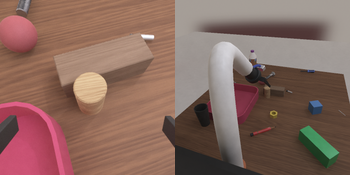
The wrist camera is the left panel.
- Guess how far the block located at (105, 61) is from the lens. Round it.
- 20 centimeters
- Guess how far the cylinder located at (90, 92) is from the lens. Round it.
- 16 centimeters
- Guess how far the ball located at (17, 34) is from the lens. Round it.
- 22 centimeters
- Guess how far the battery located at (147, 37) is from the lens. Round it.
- 26 centimeters
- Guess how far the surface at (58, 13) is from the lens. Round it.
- 30 centimeters
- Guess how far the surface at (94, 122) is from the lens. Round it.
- 22 centimeters
